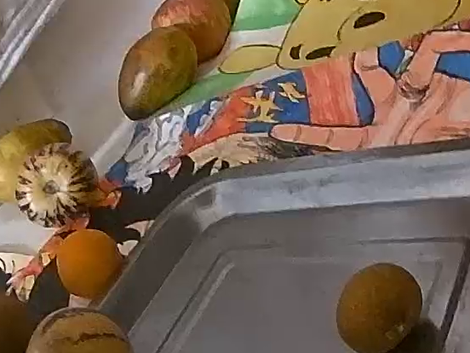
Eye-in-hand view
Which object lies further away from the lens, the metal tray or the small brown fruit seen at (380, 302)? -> metal tray
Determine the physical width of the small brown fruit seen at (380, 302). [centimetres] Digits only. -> 3
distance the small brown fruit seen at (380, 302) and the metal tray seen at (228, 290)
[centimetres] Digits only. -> 9
